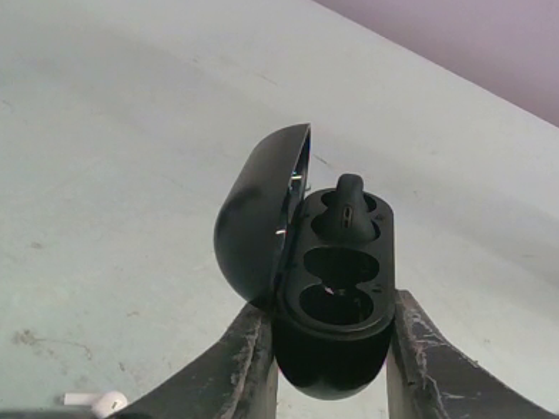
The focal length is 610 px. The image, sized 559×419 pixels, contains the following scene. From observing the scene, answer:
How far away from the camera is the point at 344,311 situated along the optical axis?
12.5 centimetres

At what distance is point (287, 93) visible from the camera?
0.617 metres

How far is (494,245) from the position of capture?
0.487 meters

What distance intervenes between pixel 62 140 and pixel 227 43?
0.858ft

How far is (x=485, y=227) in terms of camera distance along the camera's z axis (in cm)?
50.7

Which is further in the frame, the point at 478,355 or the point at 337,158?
the point at 337,158

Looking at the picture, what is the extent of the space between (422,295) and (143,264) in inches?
7.42

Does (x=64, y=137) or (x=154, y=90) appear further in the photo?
(x=154, y=90)

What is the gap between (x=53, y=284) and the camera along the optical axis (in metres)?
0.366

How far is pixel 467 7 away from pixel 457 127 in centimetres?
21.0

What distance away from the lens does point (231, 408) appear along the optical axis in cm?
8.0

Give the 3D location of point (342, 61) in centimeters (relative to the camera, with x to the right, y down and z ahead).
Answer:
(7.4, -17.0, 70.7)

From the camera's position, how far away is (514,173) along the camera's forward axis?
0.592 metres

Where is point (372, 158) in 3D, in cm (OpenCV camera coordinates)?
(8.6, -4.6, 55.4)

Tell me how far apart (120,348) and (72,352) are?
0.079 ft

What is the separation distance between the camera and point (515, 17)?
0.729 m

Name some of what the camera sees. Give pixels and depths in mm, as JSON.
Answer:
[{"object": "black charging case", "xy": [332, 364], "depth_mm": 117}]

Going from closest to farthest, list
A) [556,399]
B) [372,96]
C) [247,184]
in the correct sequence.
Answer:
[247,184] → [556,399] → [372,96]
